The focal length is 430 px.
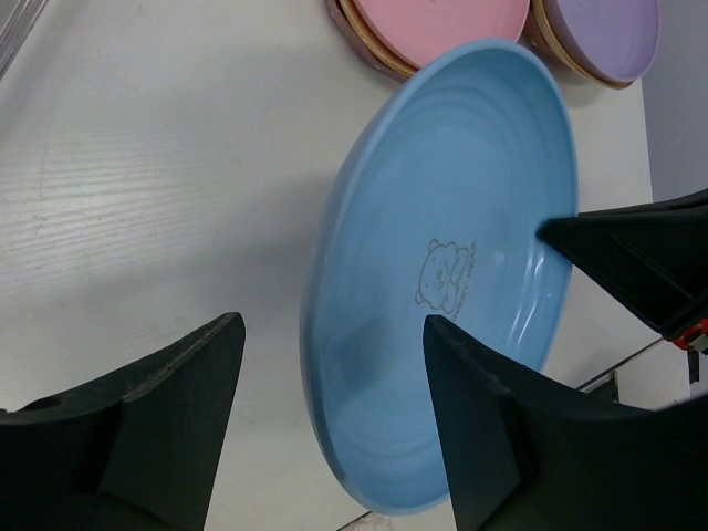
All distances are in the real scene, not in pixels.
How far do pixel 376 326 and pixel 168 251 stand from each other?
0.184 metres

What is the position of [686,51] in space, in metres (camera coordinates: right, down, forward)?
(0.449, -0.295, 0.571)

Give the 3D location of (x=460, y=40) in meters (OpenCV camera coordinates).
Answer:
(0.098, -0.204, 0.377)

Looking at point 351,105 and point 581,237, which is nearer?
point 581,237

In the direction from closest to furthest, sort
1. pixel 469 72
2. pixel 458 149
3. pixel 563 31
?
pixel 469 72 < pixel 458 149 < pixel 563 31

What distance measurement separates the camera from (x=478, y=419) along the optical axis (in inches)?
3.46

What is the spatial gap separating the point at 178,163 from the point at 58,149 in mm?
69

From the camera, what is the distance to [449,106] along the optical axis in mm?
165

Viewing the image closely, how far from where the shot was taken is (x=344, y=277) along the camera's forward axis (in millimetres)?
148

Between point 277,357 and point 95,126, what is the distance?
198 mm

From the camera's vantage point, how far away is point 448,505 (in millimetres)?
426

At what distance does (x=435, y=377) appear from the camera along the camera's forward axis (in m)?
0.129

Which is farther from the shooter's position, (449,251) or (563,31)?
(563,31)

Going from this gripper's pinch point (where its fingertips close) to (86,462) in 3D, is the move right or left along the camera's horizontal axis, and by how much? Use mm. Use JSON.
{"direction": "left", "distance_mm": 33}

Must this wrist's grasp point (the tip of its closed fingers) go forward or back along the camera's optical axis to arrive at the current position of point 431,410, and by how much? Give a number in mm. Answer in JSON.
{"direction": "forward", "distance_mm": 49}

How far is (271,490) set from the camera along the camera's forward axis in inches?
13.13

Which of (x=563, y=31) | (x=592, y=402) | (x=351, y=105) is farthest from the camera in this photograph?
(x=563, y=31)

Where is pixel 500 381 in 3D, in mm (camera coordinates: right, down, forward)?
(30, 22, 86)

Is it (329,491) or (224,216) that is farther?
(329,491)

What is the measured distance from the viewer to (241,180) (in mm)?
313

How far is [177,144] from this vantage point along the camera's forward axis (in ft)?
0.955

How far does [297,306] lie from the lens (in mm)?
338

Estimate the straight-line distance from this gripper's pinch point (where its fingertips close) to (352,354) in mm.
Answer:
17

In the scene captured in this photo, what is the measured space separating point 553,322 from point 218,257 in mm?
224

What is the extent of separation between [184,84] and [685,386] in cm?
78.1

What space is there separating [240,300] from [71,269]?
0.108 meters

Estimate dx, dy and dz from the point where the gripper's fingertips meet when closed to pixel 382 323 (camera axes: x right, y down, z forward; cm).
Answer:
(1.8, 0.3, 2.2)
